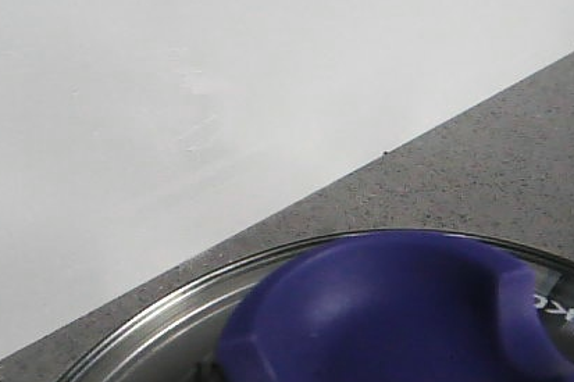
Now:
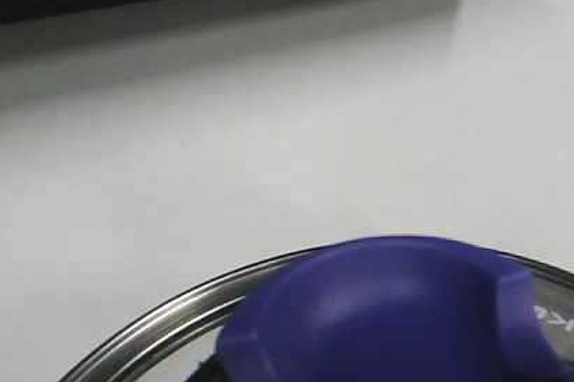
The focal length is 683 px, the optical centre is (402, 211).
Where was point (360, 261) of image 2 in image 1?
moved
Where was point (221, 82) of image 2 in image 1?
out of view
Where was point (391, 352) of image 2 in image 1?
moved
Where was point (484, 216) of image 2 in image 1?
[346, 26]
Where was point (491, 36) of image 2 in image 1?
out of view
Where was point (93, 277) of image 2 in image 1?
out of view
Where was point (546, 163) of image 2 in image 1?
out of view
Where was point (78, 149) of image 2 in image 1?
out of view
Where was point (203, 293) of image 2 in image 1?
moved
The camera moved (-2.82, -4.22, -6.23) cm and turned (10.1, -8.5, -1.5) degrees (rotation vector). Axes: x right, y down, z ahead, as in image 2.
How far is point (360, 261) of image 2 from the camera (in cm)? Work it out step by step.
Match in image 1: it moved, so can't triangulate
Depth by eye ≈ 12.4 cm
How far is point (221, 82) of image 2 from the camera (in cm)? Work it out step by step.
Match in image 1: out of view, so can't triangulate
Depth by eye ≈ 35.4 cm
